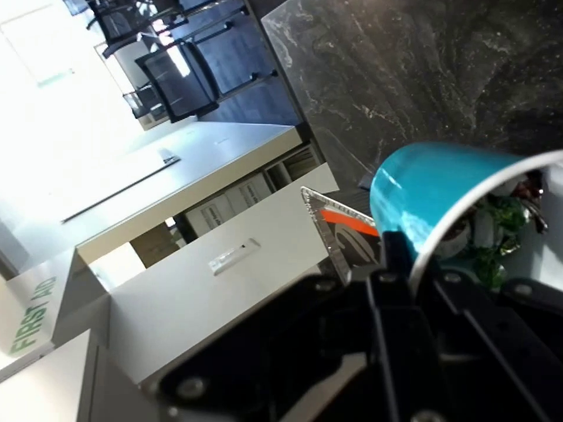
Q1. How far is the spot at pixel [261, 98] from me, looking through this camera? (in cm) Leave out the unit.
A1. 332.1

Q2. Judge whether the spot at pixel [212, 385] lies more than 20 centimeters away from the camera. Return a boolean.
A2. false

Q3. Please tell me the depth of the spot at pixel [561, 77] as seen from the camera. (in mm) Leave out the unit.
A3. 271

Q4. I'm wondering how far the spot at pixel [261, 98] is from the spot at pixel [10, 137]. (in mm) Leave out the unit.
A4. 2856

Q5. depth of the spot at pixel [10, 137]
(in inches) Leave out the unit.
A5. 181.0

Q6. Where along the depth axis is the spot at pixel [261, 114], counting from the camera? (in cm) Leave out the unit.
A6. 353.2

